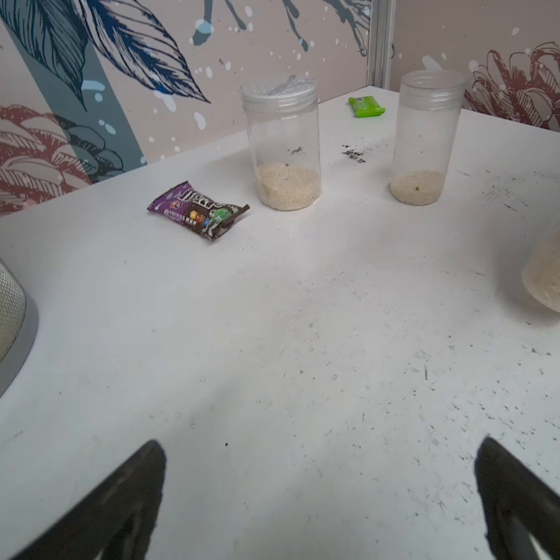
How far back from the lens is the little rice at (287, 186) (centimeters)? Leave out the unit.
36.9
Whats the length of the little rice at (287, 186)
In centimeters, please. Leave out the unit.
7.6
